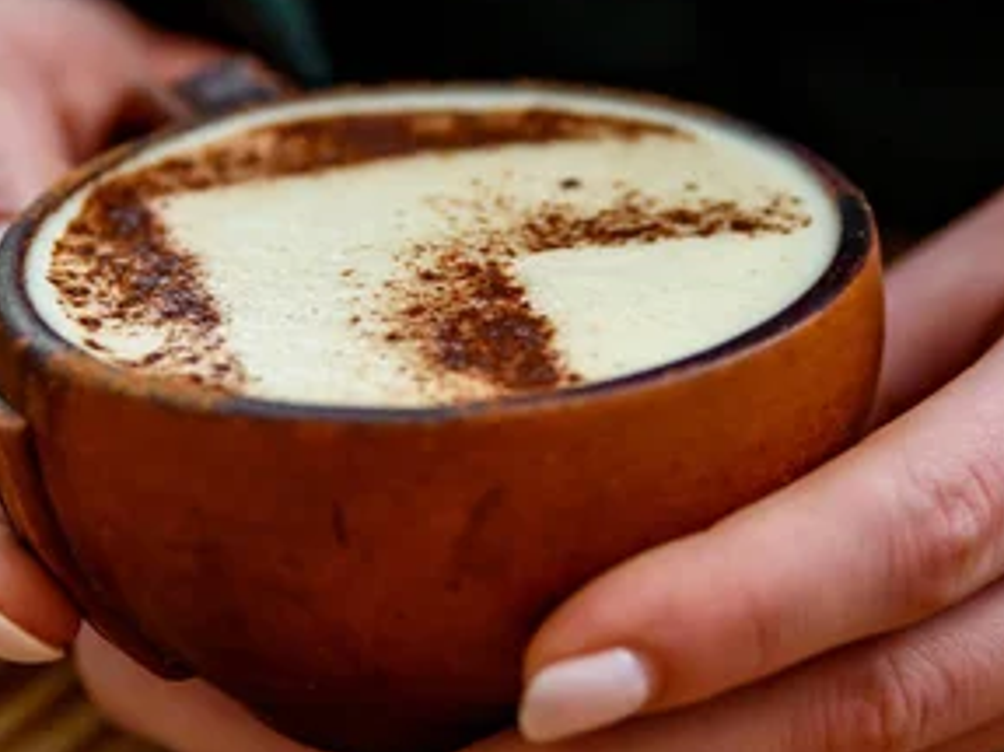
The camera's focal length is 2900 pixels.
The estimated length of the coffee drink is 104 millimetres.
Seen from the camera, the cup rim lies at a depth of 324 millimetres.
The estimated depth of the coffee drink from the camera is 373 millimetres.
